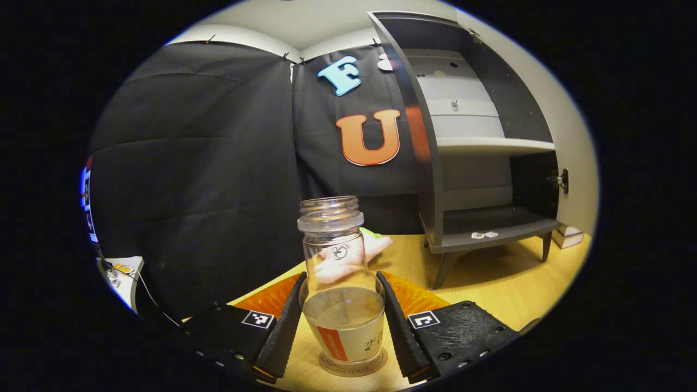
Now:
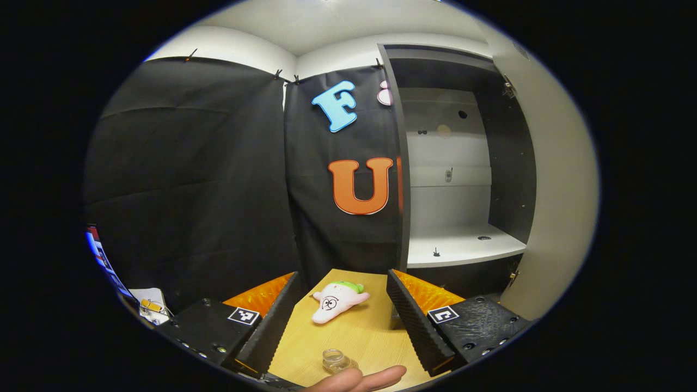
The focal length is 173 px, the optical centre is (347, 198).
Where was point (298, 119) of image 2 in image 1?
[305, 89]
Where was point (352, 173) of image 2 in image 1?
[360, 126]
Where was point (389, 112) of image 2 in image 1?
[390, 75]
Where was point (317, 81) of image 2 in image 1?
[321, 60]
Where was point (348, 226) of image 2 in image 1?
[358, 179]
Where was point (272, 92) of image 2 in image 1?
[281, 69]
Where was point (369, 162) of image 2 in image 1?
[376, 114]
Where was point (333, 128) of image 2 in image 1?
[339, 92]
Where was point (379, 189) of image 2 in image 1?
[389, 138]
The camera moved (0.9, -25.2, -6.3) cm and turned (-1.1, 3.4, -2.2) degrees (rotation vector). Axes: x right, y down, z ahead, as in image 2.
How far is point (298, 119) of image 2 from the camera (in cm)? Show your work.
Same point in image 1: (305, 89)
Lens distortion: too large to triangulate
Depth by eye ≈ 84.2 cm
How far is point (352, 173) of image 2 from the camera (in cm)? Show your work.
Same point in image 1: (360, 126)
Lens distortion: too large to triangulate
Depth by eye ≈ 78.3 cm
